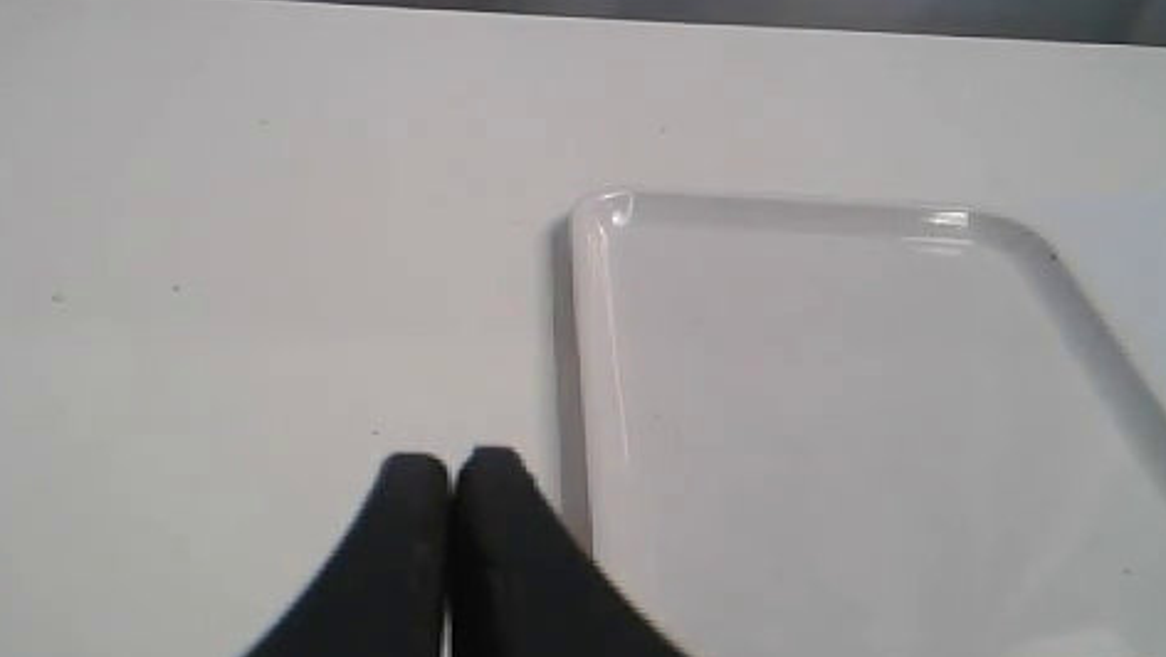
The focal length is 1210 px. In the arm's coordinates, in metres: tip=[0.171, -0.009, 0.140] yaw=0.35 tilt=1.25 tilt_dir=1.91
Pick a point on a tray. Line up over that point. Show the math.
Tray: at (895, 482)
Spot straight below the gripper: below the picture
Offset right in the picture ≈ 0.149 m
Offset up in the picture ≈ 0.182 m
Picture right, in the arm's axes = (cos(yaw), sin(yaw)) = (cos(0.35), sin(0.35)) = (0.939, 0.343)
Picture up, in the arm's axes = (-sin(yaw), cos(yaw)) = (-0.343, 0.939)
Move = offset right × picture right + offset up × picture up = 0.149 × (0.939, 0.343) + 0.182 × (-0.343, 0.939) = (0.077, 0.222) m
New position = tip + move = (0.171, -0.009) + (0.077, 0.222) = (0.248, 0.213) m
Length of the move = √(0.077² + 0.222²) = 0.235 m
Already lined up (within 0.02 m)? 0.235 ≥ 0.02, so no
